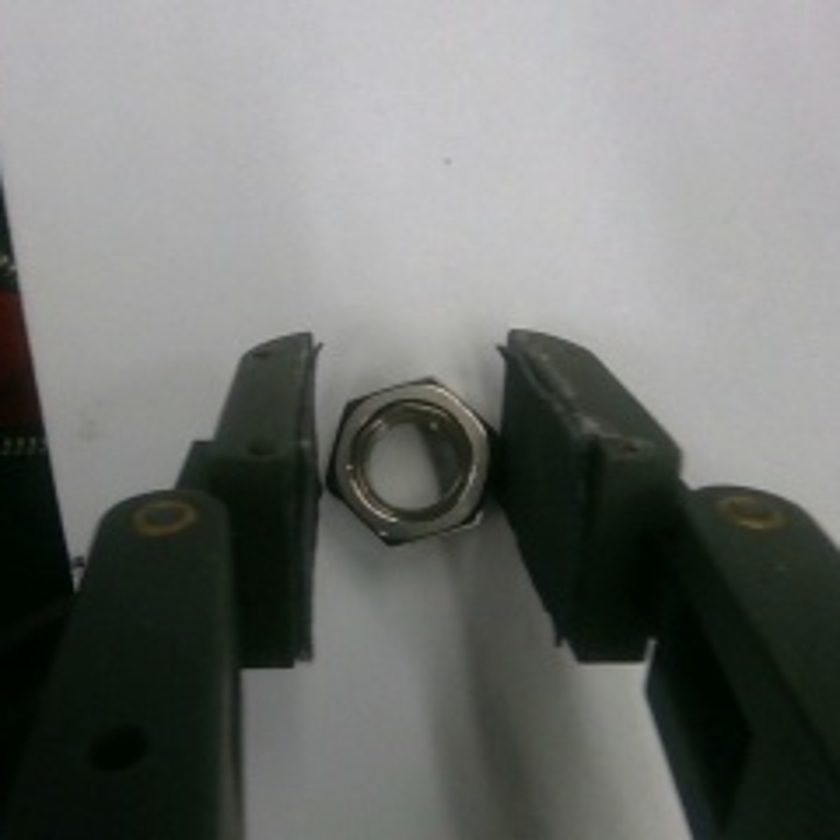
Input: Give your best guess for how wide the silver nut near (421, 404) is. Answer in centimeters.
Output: 2.1
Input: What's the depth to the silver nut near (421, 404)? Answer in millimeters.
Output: 93
